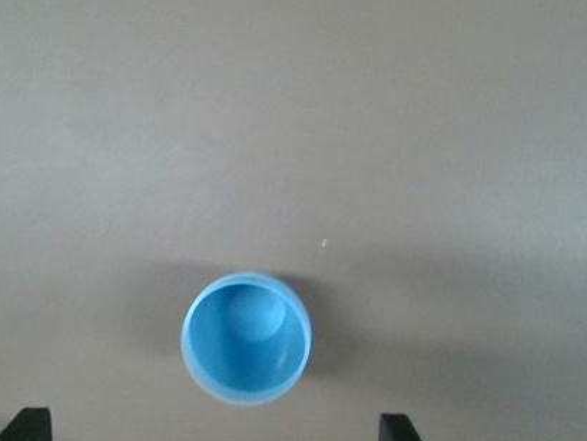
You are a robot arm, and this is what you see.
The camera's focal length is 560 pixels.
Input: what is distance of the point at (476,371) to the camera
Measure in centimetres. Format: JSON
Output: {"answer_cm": 44.9}
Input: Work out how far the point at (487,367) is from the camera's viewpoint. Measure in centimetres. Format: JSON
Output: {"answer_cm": 44.9}
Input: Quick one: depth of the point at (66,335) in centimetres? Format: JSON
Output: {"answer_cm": 44.1}
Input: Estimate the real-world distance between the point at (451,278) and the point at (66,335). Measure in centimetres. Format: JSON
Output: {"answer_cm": 31.5}
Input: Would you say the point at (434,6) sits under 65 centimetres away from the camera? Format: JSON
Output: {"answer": true}
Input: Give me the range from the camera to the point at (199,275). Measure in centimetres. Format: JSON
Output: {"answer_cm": 44.3}
